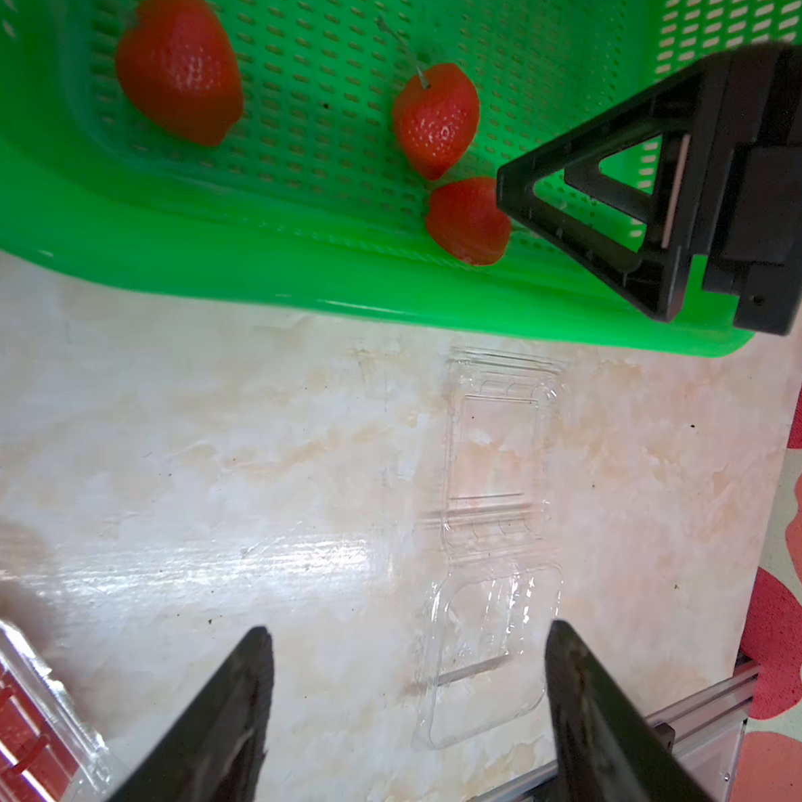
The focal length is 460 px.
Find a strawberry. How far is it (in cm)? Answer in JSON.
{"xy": [178, 67], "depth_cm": 14.7}
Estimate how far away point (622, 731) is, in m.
0.07
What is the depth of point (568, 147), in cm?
16.6
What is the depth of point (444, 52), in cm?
22.5
